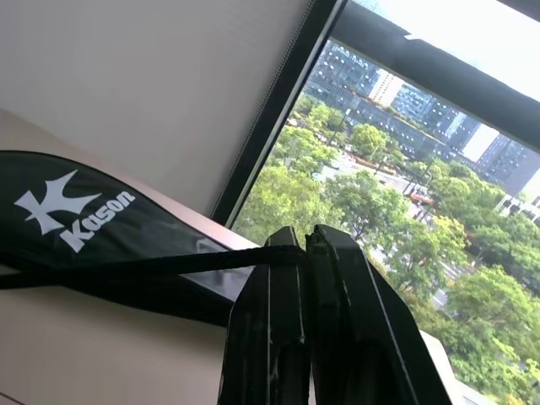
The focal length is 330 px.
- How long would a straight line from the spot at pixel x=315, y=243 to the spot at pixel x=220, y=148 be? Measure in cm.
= 78.5
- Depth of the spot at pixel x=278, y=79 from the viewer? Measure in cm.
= 84.0
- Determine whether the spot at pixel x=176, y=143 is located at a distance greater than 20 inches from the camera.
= yes
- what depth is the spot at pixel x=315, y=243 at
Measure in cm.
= 8.6
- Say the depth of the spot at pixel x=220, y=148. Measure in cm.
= 84.8
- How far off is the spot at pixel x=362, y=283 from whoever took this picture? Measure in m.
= 0.069
